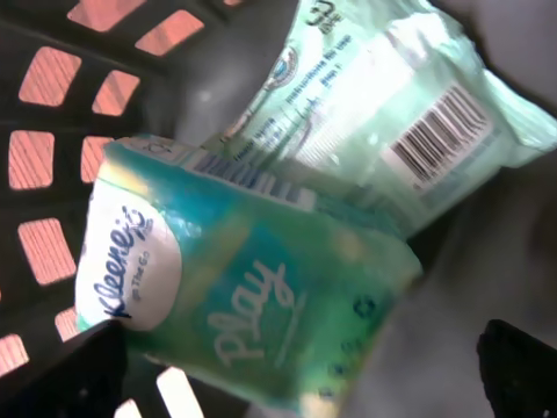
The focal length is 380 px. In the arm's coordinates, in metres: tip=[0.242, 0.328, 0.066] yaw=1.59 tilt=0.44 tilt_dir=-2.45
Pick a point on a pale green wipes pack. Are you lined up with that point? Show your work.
Pale green wipes pack: at (389, 93)
Where the gripper would land: (295, 342)
Offset right in the image ≈ 0.020 m
Offset up in the image ≈ 0.063 m
Image right, in the arm's axes = (cos(yaw), sin(yaw)) = (cos(1.59), sin(1.59)) = (-0.019, 1.000)
Image up, in the arm's axes = (-sin(yaw), cos(yaw)) = (-1.000, -0.019)
Move = offset right × image right + offset up × image up = 0.020 × (-0.019, 1.000) + 0.063 × (-1.000, -0.019) = (-0.063, 0.019) m
Target = tip + move = (0.242, 0.328) + (-0.063, 0.019) = (0.179, 0.347) m
Distance to move = √((-0.063)² + 0.019²) = 0.066 m
Lined up (within 0.02 m)? 0.066 ≥ 0.02, so no
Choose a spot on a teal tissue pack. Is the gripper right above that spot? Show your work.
Teal tissue pack: at (238, 290)
Where the gripper would land: (295, 342)
Offset right in the image ≈ -0.010 m
Offset up in the image ≈ 0.016 m
Image right, in the arm's axes = (cos(yaw), sin(yaw)) = (cos(1.59), sin(1.59)) = (-0.019, 1.000)
Image up, in the arm's axes = (-sin(yaw), cos(yaw)) = (-1.000, -0.019)
Move = offset right × image right + offset up × image up = -0.010 × (-0.019, 1.000) + 0.016 × (-1.000, -0.019) = (-0.016, -0.010) m
Target = tip + move = (0.242, 0.328) + (-0.016, -0.010) = (0.226, 0.318) m
Distance to move = √((-0.016)² + (-0.010)²) = 0.019 m
Lined up (within 0.02 m)? 0.019 < 0.02, so yes
